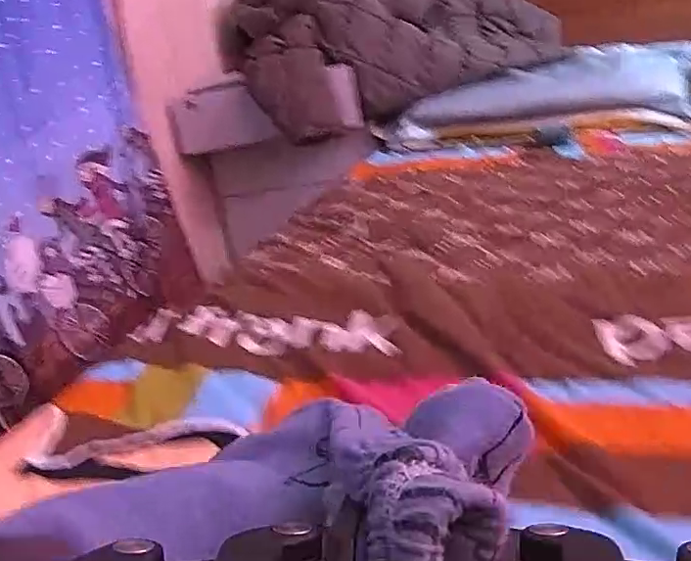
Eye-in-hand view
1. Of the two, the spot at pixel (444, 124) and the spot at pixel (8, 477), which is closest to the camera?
The spot at pixel (8, 477).
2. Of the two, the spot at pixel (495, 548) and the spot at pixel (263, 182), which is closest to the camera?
The spot at pixel (495, 548).
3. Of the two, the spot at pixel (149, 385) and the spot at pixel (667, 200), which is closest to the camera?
The spot at pixel (149, 385).
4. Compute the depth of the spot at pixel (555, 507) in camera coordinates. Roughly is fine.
About 369mm.
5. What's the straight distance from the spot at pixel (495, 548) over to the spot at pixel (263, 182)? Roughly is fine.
About 1593mm.
